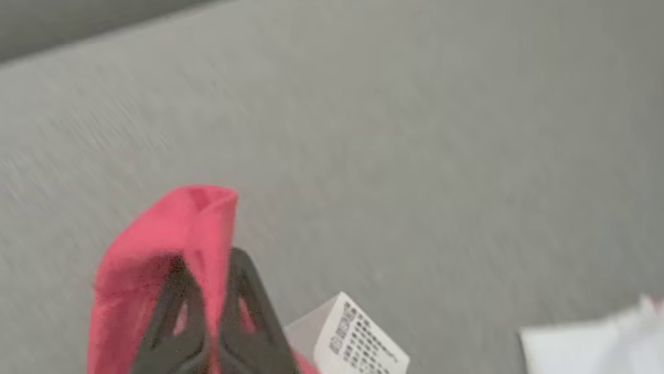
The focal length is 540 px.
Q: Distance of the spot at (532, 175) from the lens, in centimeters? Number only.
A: 30.1
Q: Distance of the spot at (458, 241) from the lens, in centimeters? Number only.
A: 25.7
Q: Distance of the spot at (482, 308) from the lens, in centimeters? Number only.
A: 24.3
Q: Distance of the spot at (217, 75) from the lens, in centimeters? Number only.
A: 26.7
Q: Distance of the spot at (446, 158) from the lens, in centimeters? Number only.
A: 28.4
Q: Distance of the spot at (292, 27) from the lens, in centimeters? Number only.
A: 31.3
